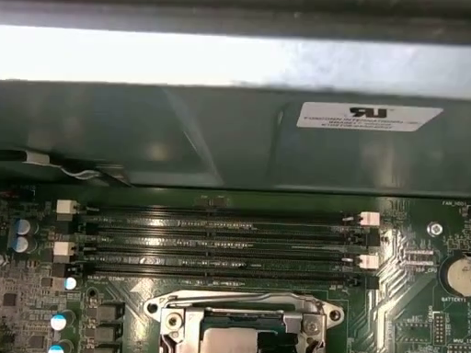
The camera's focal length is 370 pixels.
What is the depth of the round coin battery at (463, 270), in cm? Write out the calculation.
True size ≈ 2.1 cm
Edge pixels: (457, 295), (468, 255)
Size in the image = √((468 - 457)² + (295 - 255)²) = 41 px
Depth = focal length × true size / size in the image = 370 × 2.1 / 41 = 19.0 cm
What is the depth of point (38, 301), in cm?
18.8
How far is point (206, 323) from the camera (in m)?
0.183
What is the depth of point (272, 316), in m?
0.183
